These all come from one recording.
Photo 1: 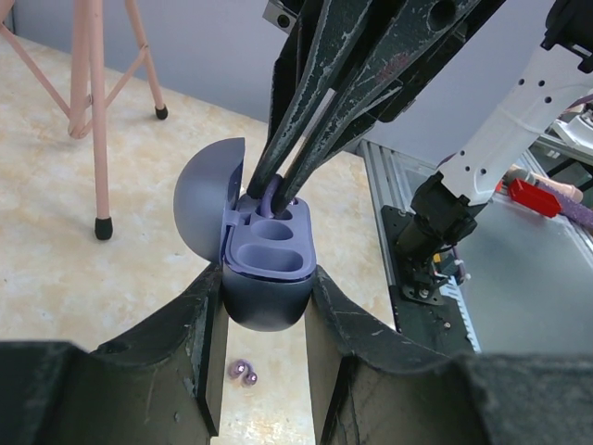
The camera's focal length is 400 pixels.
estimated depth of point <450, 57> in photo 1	16.5 cm
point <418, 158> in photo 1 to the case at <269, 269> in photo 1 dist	86.7 cm
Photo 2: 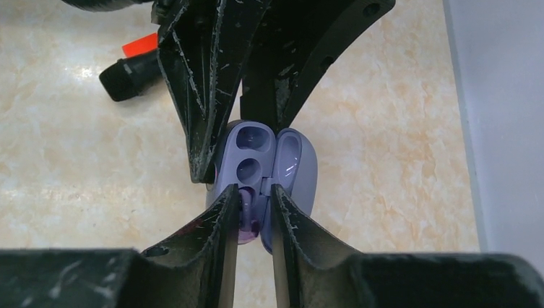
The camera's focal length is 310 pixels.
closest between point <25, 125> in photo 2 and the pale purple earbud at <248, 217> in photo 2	the pale purple earbud at <248, 217> in photo 2
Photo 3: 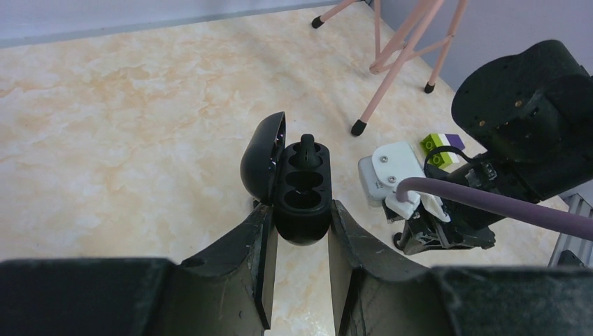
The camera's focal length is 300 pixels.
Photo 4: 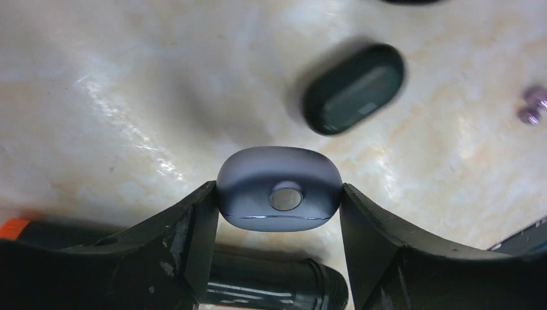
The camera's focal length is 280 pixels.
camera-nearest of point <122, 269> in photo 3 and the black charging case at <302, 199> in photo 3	point <122, 269> in photo 3
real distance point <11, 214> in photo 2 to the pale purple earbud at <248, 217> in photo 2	34.7 cm
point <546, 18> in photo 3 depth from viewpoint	60.7 cm
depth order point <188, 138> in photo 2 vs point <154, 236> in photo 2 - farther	point <154, 236> in photo 2
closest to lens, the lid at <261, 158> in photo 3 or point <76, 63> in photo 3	the lid at <261, 158> in photo 3
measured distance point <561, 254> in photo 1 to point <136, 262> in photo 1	84.8 cm
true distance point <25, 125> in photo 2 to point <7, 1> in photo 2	16.7 cm
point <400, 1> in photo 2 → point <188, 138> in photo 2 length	55.0 cm
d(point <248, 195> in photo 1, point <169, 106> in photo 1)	62.3 cm
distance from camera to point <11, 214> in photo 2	34.6 cm
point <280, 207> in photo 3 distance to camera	11.7 cm
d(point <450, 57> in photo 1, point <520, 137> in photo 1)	37.9 cm
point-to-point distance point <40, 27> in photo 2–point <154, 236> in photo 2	30.7 cm
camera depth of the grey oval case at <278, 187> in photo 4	11.7 cm
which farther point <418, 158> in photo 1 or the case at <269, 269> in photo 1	point <418, 158> in photo 1
